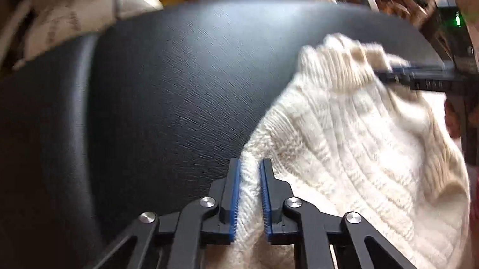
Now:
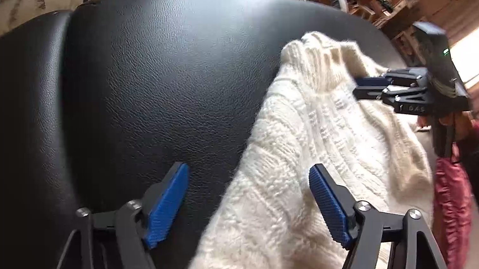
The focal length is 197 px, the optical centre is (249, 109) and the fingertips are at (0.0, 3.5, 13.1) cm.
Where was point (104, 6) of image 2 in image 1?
[129, 26]
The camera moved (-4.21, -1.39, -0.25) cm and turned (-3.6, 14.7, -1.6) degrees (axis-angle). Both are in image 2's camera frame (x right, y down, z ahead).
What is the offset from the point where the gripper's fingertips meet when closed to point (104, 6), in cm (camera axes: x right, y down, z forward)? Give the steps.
In image 1: (129, 26)
Lens distortion: significant, but it mostly cancels in the depth
Corrected for the turn = (129, 26) rotated by (3.6, -14.7, 1.6) degrees = (42, -16)
Parallax in x = 42 - 104 = -62 px
Pixels from centre = 42 - 249 = -207 px
Depth = (focal length * move right - pixels from centre * move ahead) / parallax = (197 * (-4.21) - (-207) * (-0.25)) / (-62) = (-829.37 - 51.75) / (-62) = -881.12 / (-62) = 14.2 cm
Right of the camera ≈ -15.2 cm
Down from the camera ≈ -10.8 cm
Offset = (right, down, depth) - fingertips = (-15.2, -10.8, 14.2) - (0.0, 3.5, 13.1) = (-15.2, -14.3, 1.1) cm
Between the fingers? no
